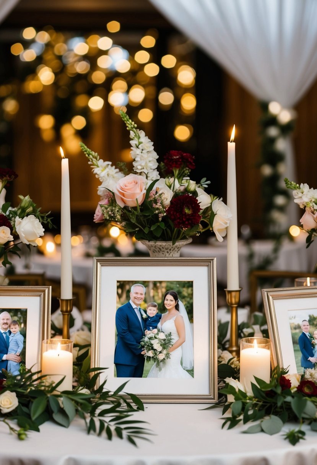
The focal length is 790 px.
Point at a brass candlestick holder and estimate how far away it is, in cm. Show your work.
Pixel: (234, 321)
Edges: (233, 291), (234, 356)
Size in pixels = sqrt((234 - 233)^2 + (356 - 291)^2) = 65 px
True size: about 16.0 cm
Depth = focal length * true size / size in pixels = 790 * 16.0 / 65 = 194.5 cm
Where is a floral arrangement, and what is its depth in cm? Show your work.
Pixel: (155, 194)
Edges: (81, 148), (226, 228)
Size in pixels = sqrt((226 - 81)^2 + (228 - 148)^2) = 166 px
True size: about 39.1 cm
Depth = focal length * true size / size in pixels = 790 * 39.1 / 166 = 186.1 cm
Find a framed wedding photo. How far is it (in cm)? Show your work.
Pixel: (143, 312)
Edges: (135, 257), (181, 400)
Size in pixels = sqrt((181 - 135)^2 + (400 - 257)^2) = 150 px
True size: about 34.3 cm
Depth = focal length * true size / size in pixels = 790 * 34.3 / 150 = 180.6 cm
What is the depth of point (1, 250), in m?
1.850
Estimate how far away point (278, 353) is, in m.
1.765
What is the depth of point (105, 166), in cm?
192.0
